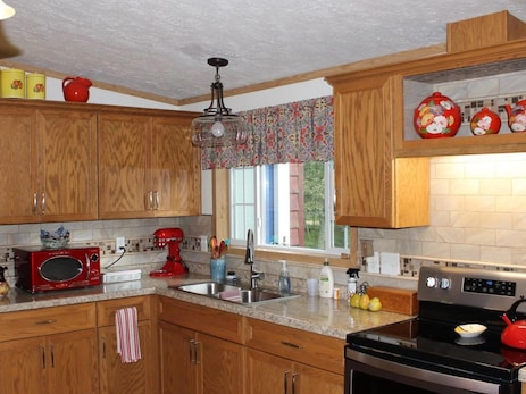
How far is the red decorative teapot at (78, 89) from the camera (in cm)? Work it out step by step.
Edge pixels: (61, 85), (92, 85)
Real span ≈ 21.0 cm
Span in the image = 92 - 61 = 31 px
Focal length ≈ 600 px
Depth = focal length · real span / span in the image = 600 · 21.0 / 31 = 406.5 cm
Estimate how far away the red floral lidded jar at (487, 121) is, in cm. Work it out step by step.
Edge pixels: (469, 121), (501, 121)
Real span ≈ 13.9 cm
Span in the image = 501 - 469 = 32 px
Depth = focal length · real span / span in the image = 600 · 13.9 / 32 = 260.6 cm
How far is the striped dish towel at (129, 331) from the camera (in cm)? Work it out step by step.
Edge pixels: (125, 307), (130, 363)
Real span ≈ 36.5 cm
Span in the image = √((130 - 125)² + (363 - 307)²) = 56 px
Depth = focal length · real span / span in the image = 600 · 36.5 / 56 = 391.1 cm
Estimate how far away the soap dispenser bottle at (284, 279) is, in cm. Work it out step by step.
Edge pixels: (284, 260), (284, 293)
Real span ≈ 21.2 cm
Span in the image = 293 - 260 = 33 px
Depth = focal length · real span / span in the image = 600 · 21.2 / 33 = 385.5 cm
